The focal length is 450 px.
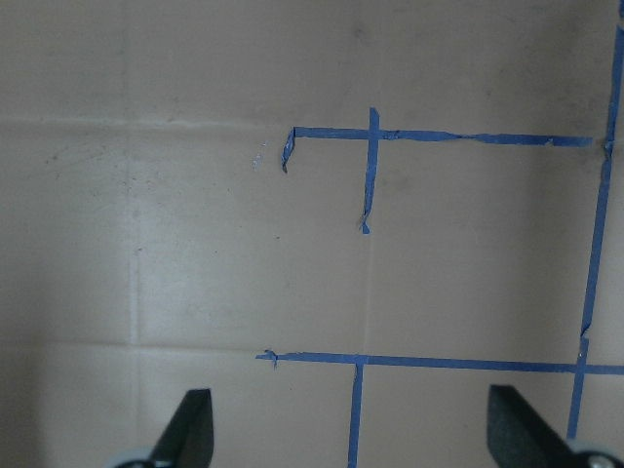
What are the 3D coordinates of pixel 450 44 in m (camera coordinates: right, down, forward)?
(0.136, -0.188, 0.449)

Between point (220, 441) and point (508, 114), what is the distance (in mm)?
471

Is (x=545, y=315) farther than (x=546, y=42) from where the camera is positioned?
Yes

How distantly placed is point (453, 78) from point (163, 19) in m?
0.295

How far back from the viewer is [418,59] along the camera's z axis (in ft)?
1.481

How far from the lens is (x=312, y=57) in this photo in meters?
0.453

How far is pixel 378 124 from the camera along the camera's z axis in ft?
1.514

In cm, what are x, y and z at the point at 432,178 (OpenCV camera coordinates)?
(12.2, -5.7, 46.8)

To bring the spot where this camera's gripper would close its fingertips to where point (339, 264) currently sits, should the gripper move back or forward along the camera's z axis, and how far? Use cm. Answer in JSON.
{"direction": "forward", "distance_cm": 32.3}

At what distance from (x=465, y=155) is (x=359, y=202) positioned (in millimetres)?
118

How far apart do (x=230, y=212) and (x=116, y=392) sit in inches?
9.63

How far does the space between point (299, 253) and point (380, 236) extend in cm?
8.8

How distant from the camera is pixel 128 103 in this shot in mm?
463

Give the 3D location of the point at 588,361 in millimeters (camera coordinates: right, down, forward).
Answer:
(300, 139, 493)

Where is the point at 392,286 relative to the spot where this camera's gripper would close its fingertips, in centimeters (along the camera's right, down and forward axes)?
(7.2, -0.2, 32.6)

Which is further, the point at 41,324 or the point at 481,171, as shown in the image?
the point at 41,324

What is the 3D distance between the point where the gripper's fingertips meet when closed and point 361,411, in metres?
0.377

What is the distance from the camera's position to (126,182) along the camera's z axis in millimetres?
475

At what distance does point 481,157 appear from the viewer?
46.4cm

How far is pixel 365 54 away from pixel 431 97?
0.259 feet

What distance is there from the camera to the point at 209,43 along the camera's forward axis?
17.84 inches

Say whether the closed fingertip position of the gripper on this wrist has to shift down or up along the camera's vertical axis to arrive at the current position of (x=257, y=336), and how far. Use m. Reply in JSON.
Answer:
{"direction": "down", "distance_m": 0.055}

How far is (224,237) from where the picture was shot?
0.482 meters

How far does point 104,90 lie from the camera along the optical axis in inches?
18.17

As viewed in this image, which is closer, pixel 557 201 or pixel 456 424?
pixel 557 201
